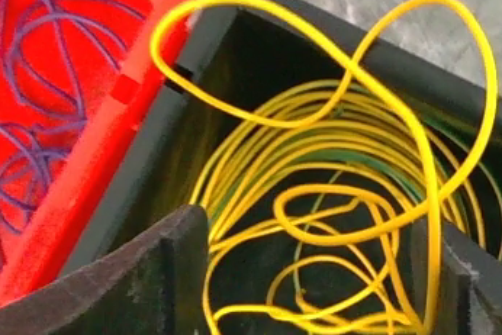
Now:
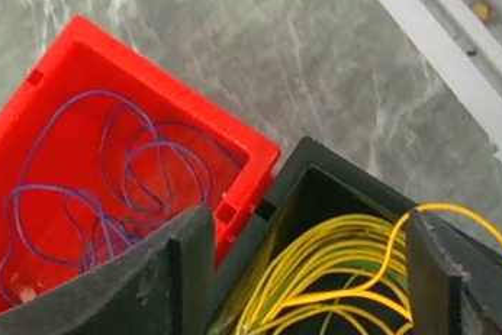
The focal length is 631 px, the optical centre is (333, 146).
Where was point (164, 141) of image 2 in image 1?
[62, 13]
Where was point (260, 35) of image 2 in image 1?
out of view
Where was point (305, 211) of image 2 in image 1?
[248, 83]
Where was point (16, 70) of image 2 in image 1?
out of view
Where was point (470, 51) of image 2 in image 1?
out of view
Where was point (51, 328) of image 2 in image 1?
on the gripper
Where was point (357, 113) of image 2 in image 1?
out of view
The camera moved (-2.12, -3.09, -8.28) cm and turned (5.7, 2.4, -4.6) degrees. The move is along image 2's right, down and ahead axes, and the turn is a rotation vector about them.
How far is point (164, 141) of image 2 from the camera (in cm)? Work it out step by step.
Match in image 1: (62, 13)
Lens distortion: small
Without the rotation = (62, 13) rotated by (-5.7, -2.4, 4.6) degrees = (44, 53)
Shift in x = 44 - 164 = -120 px
Pixels from centre = 44 - 333 = -289 px
Depth = (focal length × move right - pixels from centre × move ahead) / shift = (631 × (-2.12) - (-289) × (-8.28)) / (-120) = (-1337.72 - 2392.92) / (-120) = -3730.64 / (-120) = 31.1 cm
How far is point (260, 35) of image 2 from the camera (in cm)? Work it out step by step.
Match in image 1: out of view, so can't triangulate
Depth by eye ≈ 36.2 cm
